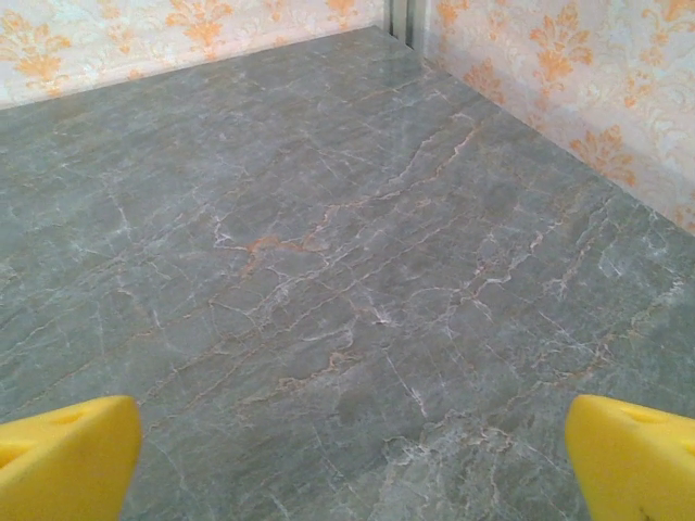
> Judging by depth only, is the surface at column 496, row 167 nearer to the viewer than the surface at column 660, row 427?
No
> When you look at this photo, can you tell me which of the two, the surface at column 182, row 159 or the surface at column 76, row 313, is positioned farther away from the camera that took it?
surface at column 182, row 159
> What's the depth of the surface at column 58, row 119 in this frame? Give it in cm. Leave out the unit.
34.0
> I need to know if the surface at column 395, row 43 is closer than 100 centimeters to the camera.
Yes
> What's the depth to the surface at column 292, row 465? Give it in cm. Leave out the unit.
15.2
